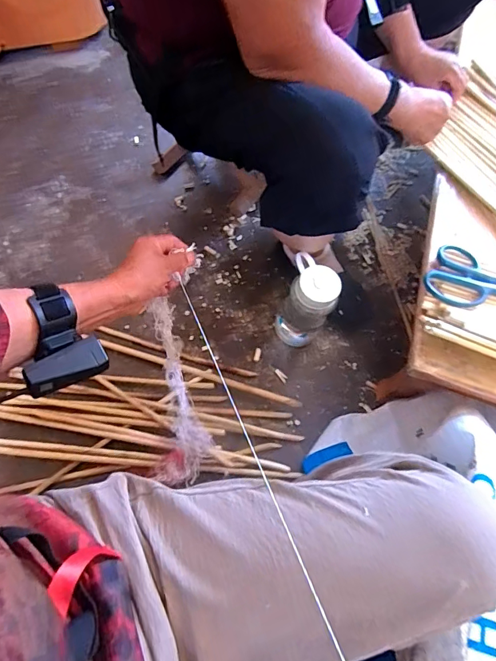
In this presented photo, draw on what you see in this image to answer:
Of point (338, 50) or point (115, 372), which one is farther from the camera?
point (115, 372)

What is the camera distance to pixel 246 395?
75.2 centimetres

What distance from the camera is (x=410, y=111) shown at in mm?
591

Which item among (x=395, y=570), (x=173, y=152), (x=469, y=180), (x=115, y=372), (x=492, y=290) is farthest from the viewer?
(x=173, y=152)

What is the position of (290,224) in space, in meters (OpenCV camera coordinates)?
(0.054, -0.139, 0.530)

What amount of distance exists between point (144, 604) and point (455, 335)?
0.421 metres

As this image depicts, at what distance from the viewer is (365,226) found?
0.893 m

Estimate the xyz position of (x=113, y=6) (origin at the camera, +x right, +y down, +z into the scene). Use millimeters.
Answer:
(-212, -514, 600)

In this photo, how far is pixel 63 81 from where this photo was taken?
103.7 centimetres

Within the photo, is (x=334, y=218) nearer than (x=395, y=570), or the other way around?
(x=395, y=570)

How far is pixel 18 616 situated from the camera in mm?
203

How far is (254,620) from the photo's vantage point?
1.094 feet

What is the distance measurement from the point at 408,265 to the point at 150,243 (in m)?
0.595

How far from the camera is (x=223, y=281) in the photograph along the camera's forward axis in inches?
32.80

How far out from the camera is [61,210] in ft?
2.845

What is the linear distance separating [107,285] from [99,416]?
35.2 centimetres

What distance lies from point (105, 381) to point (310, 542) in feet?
1.675

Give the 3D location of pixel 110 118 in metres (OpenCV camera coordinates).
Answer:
(-0.344, -0.535, 0.983)

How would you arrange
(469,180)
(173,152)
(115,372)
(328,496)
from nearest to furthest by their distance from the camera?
1. (328,496)
2. (469,180)
3. (115,372)
4. (173,152)

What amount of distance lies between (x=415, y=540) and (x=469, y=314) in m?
0.338

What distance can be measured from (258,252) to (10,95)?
0.784 metres

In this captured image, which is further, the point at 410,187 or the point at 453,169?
the point at 410,187

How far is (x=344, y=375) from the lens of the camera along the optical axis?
78.8cm
